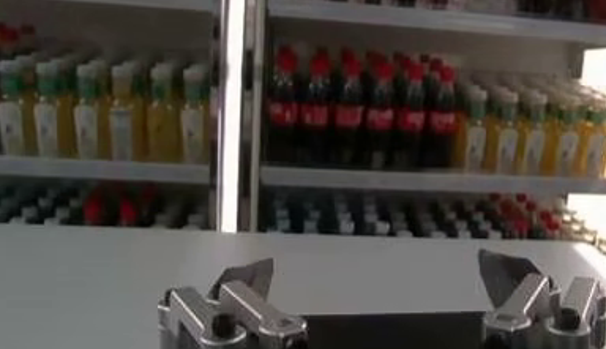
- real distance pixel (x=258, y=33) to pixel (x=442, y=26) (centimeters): 38.9
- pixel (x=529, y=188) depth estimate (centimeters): 114.4
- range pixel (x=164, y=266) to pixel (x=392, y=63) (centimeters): 85.9
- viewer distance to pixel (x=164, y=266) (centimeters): 54.6
